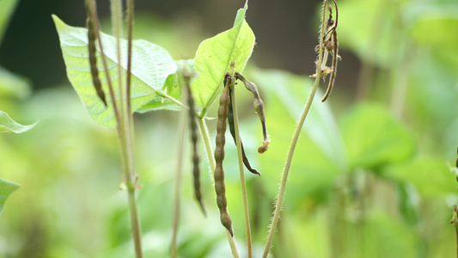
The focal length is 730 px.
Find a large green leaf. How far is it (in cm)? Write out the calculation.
Pixel: (141, 70)
Edges: (64, 56), (163, 84)
Apparent span = √((163 − 64)² + (84 − 56)²) = 103 px
Real span ≈ 5.8 cm
Distance = focal length × real span / apparent span = 730 × 5.8 / 103 = 41.1 cm
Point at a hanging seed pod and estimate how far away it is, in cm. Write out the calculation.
Pixel: (221, 157)
Edges: (228, 73), (231, 235)
Apparent span = √((231 − 228)² + (235 − 73)²) = 162 px
Real span ≈ 8.2 cm
Distance = focal length × real span / apparent span = 730 × 8.2 / 162 = 37.0 cm
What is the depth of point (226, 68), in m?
0.392
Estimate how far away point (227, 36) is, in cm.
38.6
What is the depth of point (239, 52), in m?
0.394
